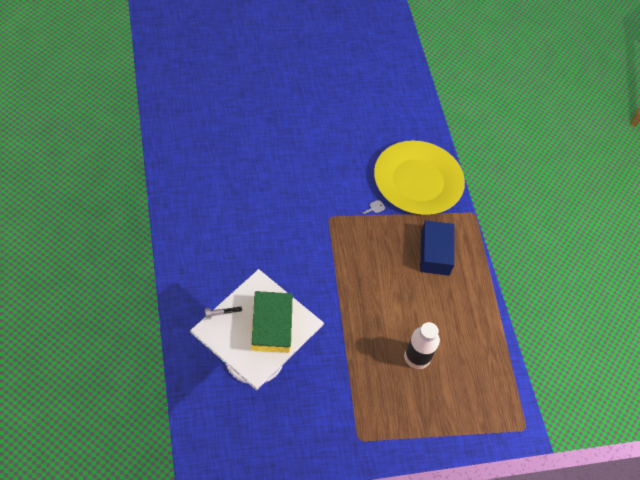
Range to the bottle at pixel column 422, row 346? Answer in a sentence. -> From where the picture was taken, the bottle at pixel column 422, row 346 is about 5.1 ft away.
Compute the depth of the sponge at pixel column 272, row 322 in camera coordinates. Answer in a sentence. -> Looking through the camera, the sponge at pixel column 272, row 322 is about 4.9 ft away.
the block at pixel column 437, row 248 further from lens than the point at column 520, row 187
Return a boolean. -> False
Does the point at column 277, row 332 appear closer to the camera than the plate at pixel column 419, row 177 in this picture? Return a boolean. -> True
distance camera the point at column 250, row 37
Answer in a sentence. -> Along the camera's viewing axis, the point at column 250, row 37 is 6.6 ft out.
